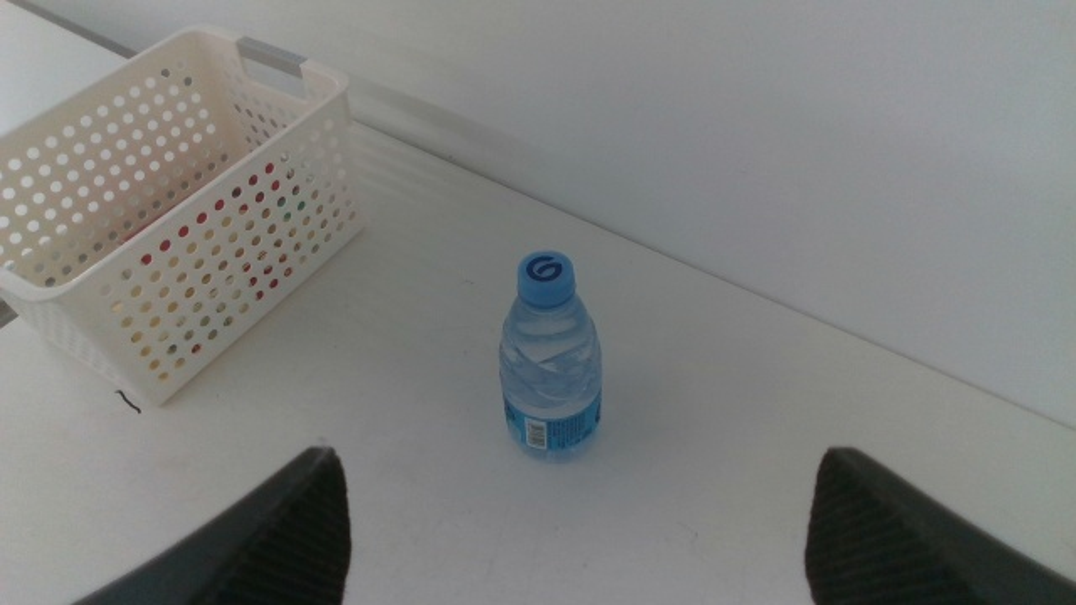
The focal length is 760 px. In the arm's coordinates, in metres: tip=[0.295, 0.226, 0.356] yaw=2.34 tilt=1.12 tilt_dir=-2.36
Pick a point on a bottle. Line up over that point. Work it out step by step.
Bottle: at (550, 350)
Where the gripper would land: below the image
Offset right in the image ≈ -0.008 m
Offset up in the image ≈ 0.219 m
Image right, in the arm's axes = (cos(yaw), sin(yaw)) = (cos(2.34), sin(2.34)) = (-0.696, 0.718)
Image up, in the arm's axes = (-sin(yaw), cos(yaw)) = (-0.718, -0.696)
Move = offset right × image right + offset up × image up = -0.008 × (-0.696, 0.718) + 0.219 × (-0.718, -0.696) = (-0.152, -0.158) m
New position = tip + move = (0.295, 0.226) + (-0.152, -0.158) = (0.143, 0.068) m
Distance to move = √((-0.152)² + (-0.158)²) = 0.219 m
Already lined up (within 0.02 m)? 0.219 ≥ 0.02, so no
